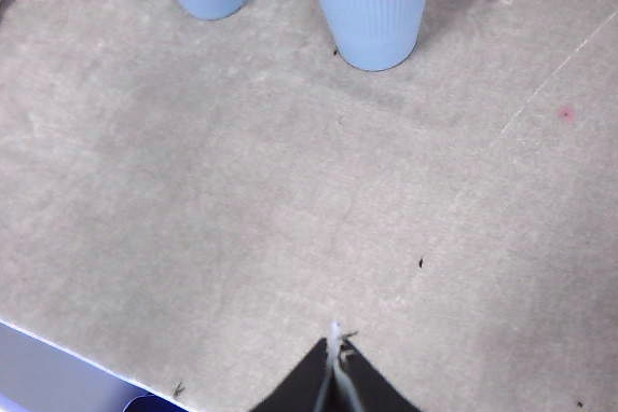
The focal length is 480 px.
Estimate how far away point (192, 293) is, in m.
0.31
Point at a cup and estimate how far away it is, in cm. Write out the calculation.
Position in the image: (373, 31)
Edges: (333, 35), (416, 35)
Apparent size = 416 - 333 = 83 px
Physical size: about 5.2 cm
Distance from the camera = focal length * physical size / apparent size = 480 * 5.2 / 83 = 30.1 cm
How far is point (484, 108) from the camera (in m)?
0.32
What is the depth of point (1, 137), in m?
0.36
